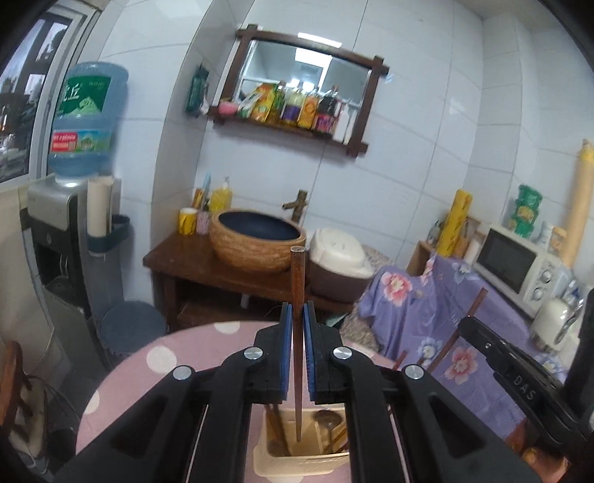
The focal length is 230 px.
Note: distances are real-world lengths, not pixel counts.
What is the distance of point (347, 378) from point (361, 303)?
0.80 m

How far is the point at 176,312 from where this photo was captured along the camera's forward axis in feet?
2.66

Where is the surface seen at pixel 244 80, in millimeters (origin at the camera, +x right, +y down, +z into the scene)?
(-264, -810, 928)

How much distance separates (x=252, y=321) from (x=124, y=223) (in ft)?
2.24

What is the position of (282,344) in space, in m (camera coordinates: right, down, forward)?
(-0.006, 0.042, 0.087)

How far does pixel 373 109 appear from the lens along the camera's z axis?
0.98 meters

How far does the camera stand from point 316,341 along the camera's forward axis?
88 millimetres

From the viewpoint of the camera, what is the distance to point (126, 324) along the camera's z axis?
26.45 inches

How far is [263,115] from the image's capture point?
2.970ft

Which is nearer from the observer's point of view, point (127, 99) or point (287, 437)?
point (287, 437)

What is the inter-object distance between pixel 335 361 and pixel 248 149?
111.2 centimetres

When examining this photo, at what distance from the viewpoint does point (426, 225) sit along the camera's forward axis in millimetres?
1213

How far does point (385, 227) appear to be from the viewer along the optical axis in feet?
3.96

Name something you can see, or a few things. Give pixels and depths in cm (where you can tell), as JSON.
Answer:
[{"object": "cream utensil holder", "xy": [301, 462]}, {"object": "rice cooker", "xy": [339, 257], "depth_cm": 71.7}, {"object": "woven basin", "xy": [256, 238]}, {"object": "water dispenser", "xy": [87, 122]}, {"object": "dark wooden chopstick", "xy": [297, 283]}, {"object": "microwave", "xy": [519, 265]}]

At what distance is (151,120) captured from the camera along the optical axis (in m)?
0.60

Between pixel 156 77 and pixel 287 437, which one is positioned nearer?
pixel 287 437

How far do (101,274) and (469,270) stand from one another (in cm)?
154.6

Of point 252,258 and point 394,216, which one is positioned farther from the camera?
point 394,216
